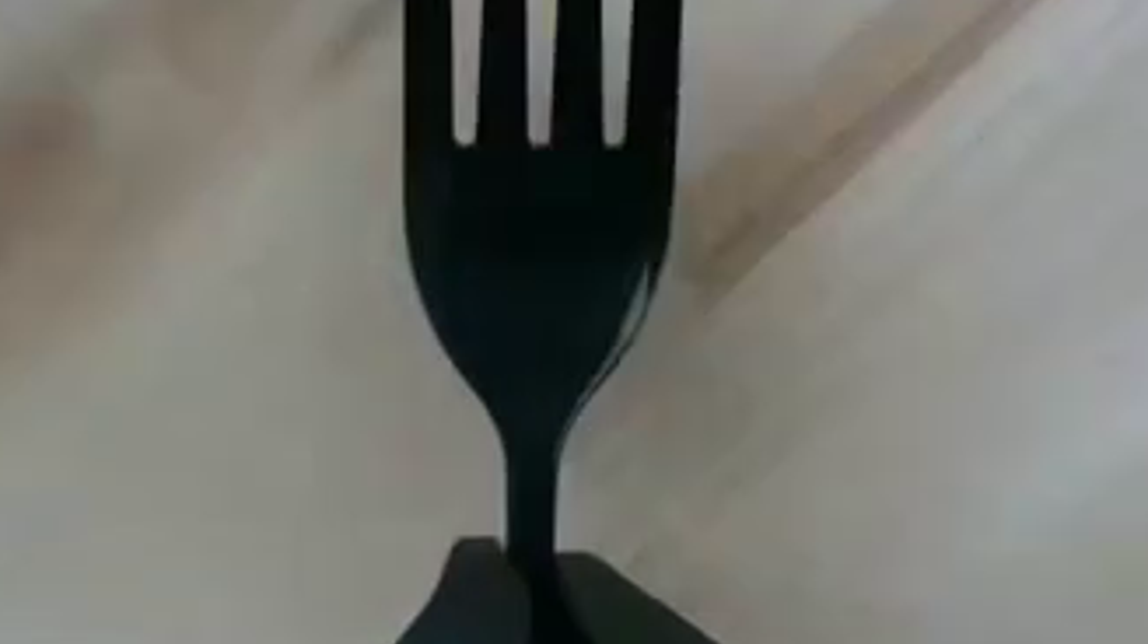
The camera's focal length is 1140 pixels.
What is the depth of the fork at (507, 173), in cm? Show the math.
True size ~ 2.4 cm
Opposite edges: (407, 171), (673, 178)
Apparent size = sqrt((673 - 407)**2 + (178 - 171)**2) = 266 px
Distance = focal length * true size / apparent size = 1140 * 2.4 / 266 = 10.3 cm
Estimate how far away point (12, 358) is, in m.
0.121
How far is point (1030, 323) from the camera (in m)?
0.118
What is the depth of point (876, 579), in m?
0.125
